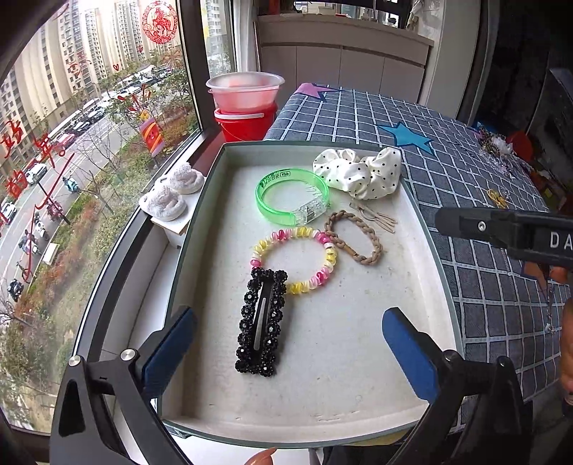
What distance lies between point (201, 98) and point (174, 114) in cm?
22.4

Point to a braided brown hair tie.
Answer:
(355, 238)

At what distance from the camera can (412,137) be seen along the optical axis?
351 millimetres

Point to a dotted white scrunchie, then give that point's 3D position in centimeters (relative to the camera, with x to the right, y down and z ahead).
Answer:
(360, 172), at (7.2, -7.3, 20.7)

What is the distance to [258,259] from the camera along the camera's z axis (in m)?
0.183

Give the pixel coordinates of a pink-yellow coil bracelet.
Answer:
(295, 259)

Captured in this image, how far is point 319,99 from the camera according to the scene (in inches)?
17.38

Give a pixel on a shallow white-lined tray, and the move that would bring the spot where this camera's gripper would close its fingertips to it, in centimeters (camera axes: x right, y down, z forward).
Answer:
(358, 404), offset (5.0, 8.1, -0.7)

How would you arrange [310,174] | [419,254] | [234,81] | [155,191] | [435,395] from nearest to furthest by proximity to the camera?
1. [435,395]
2. [419,254]
3. [310,174]
4. [155,191]
5. [234,81]

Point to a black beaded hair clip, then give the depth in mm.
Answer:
(263, 322), 148 mm

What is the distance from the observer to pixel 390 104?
46.6 centimetres

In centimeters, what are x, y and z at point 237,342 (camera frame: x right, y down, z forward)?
(-3.9, 7.3, 15.1)

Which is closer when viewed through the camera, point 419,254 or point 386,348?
point 386,348

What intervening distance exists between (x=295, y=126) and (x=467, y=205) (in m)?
0.309

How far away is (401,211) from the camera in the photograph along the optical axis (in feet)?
0.713

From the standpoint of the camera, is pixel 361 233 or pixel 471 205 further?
pixel 471 205

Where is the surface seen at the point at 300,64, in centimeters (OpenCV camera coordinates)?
(7.2, -119.2, 109.7)

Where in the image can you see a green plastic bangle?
(292, 195)

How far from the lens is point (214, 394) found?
127 mm

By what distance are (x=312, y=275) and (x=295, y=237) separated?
0.041m

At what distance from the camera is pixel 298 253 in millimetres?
194

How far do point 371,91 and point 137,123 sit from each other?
1399mm

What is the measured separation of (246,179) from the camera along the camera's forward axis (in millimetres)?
255
